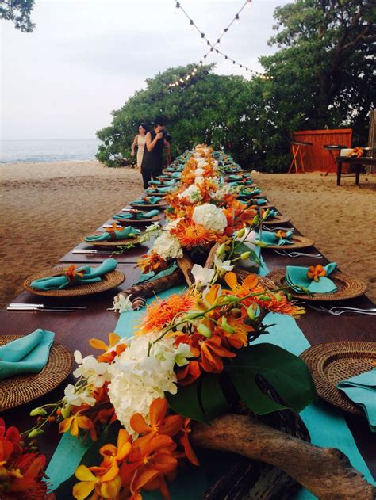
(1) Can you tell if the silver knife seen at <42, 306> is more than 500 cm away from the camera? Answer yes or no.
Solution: no
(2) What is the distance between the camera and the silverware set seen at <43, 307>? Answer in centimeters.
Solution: 203.9 cm
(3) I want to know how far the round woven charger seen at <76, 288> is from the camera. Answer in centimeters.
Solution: 213.9 cm
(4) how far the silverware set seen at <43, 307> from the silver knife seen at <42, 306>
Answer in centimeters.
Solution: 0.6 cm
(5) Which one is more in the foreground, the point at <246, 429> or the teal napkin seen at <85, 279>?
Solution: the point at <246, 429>
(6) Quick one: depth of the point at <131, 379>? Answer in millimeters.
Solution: 1283 mm
